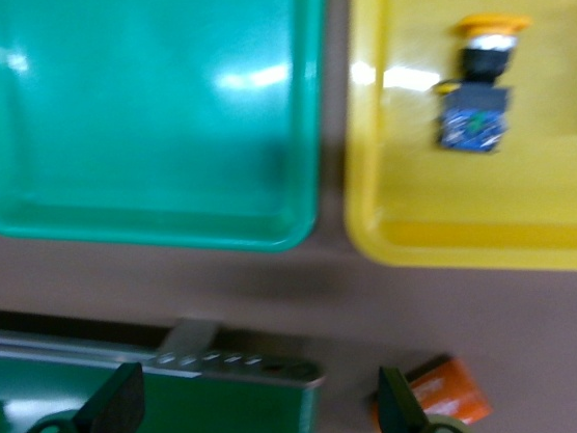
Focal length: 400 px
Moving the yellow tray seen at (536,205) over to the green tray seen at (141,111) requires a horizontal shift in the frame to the left.
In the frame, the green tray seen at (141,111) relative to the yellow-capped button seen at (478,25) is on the left.
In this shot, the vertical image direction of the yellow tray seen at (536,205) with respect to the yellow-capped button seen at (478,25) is down.
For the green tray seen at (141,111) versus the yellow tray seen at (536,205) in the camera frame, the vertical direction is up.
